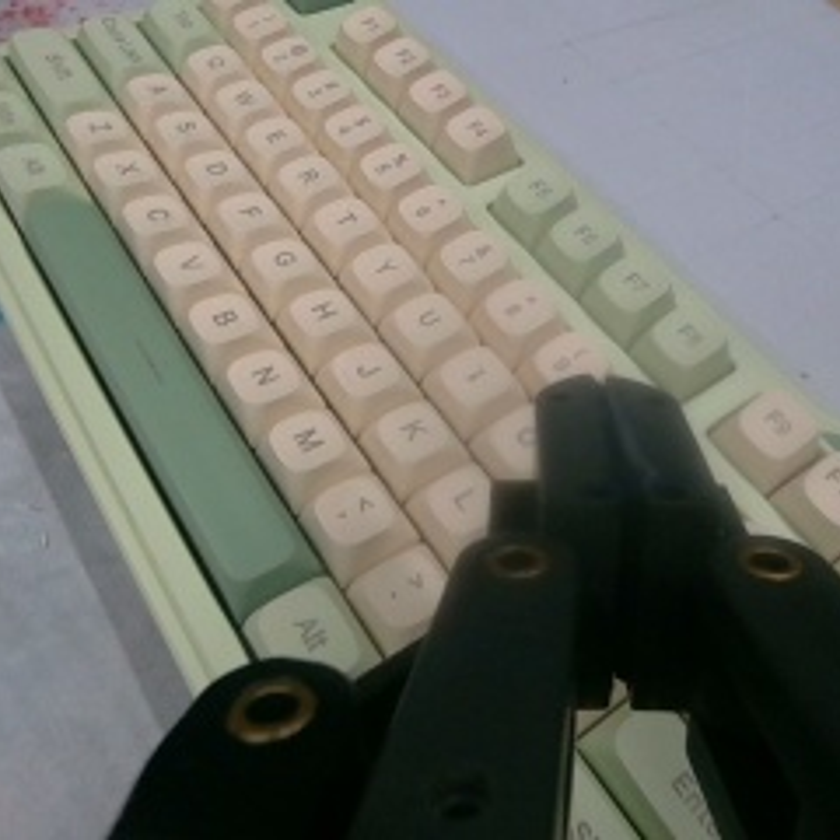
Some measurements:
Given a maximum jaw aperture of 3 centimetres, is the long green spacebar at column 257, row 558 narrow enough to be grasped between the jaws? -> yes
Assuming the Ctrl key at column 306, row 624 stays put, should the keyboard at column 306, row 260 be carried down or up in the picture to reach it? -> down
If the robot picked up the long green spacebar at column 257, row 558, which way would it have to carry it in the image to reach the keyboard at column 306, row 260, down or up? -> up
